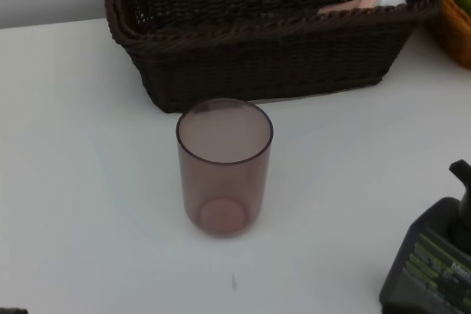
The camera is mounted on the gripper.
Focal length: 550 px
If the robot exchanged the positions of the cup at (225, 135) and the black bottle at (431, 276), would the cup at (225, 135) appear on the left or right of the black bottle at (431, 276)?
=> right
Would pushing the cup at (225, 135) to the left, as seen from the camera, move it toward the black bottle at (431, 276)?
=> no
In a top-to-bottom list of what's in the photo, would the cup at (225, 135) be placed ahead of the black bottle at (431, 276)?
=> yes
